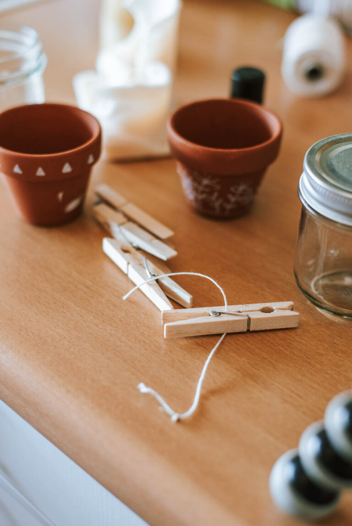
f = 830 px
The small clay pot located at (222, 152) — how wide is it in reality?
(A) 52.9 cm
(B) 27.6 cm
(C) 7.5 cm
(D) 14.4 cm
(C)
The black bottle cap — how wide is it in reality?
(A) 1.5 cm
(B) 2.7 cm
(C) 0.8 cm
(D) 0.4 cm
(B)
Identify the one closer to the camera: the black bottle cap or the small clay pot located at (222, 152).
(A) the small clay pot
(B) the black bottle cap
(A)
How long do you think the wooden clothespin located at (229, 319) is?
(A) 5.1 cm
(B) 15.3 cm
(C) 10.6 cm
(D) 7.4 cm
(D)
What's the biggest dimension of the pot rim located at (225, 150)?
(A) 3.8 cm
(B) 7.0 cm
(B)
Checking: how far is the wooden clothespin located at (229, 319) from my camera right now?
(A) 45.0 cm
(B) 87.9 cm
(A)
